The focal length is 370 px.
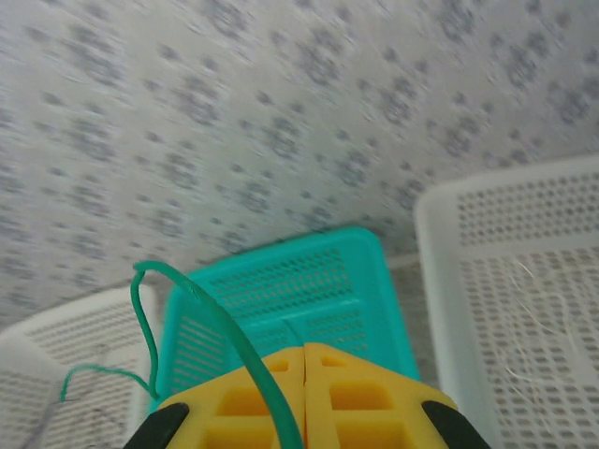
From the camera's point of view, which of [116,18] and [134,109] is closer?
[116,18]

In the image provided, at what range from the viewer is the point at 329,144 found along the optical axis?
14.77 inches

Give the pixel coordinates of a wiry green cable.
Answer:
(219,318)

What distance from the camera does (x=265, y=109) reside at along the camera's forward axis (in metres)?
0.341

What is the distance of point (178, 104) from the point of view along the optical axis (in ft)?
1.085

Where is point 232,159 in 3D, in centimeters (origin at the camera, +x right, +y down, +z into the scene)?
(-7.1, -6.8, 38.0)

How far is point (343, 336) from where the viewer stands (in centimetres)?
45.2

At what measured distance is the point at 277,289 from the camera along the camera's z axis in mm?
470

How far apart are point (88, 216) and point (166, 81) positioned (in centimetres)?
20.7

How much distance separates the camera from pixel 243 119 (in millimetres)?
347

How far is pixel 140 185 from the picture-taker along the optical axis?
39.7 cm

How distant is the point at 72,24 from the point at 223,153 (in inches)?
6.23

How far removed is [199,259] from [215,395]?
44.9 centimetres

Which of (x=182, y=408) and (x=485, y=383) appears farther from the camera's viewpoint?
(x=485, y=383)

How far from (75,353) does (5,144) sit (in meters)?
0.328

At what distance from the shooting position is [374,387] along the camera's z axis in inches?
2.79

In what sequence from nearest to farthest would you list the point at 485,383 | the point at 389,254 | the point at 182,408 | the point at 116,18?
the point at 182,408, the point at 116,18, the point at 485,383, the point at 389,254

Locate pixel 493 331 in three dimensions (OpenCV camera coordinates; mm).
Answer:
(212, 117, 398)
